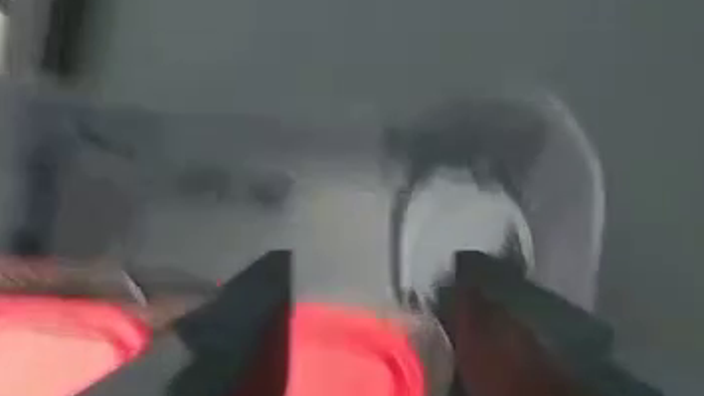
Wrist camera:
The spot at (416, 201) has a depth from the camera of 0.216 metres.
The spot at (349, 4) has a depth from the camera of 0.232 metres.
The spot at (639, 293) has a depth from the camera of 0.197 metres.
